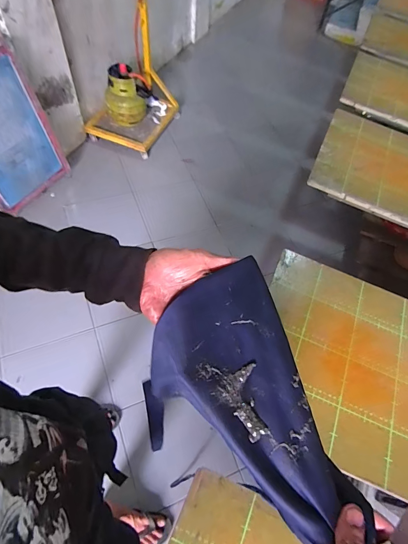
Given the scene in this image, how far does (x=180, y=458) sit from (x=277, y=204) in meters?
1.467

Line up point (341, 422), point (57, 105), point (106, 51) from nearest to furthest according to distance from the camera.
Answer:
1. point (341, 422)
2. point (57, 105)
3. point (106, 51)

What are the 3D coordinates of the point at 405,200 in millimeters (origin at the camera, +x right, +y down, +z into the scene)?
(551, -192, 844)

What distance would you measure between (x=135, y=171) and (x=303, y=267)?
1.616m

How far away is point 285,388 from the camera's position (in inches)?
12.34

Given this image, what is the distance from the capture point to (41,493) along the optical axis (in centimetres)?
36.4

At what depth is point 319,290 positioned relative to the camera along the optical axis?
2.306 feet

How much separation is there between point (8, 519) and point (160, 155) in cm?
203.0

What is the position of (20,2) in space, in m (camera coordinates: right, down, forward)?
(-0.742, -1.103, 1.402)

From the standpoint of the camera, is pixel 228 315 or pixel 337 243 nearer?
pixel 228 315

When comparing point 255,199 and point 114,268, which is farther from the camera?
point 255,199

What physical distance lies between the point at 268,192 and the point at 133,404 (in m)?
1.427

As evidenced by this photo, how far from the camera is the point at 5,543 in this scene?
28.0 centimetres

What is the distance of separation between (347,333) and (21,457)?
1.882 ft

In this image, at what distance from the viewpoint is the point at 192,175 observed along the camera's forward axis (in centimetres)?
209.9

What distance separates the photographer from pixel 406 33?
52.09 inches

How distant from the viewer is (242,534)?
473 millimetres

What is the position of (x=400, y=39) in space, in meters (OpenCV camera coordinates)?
(0.822, -0.966, 1.305)

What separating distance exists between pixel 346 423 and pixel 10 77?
1.775 m

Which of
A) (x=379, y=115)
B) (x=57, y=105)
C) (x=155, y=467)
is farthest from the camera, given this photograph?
(x=57, y=105)

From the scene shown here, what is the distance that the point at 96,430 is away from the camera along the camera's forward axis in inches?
27.28

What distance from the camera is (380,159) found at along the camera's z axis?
0.930 meters

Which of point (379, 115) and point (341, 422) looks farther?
point (379, 115)
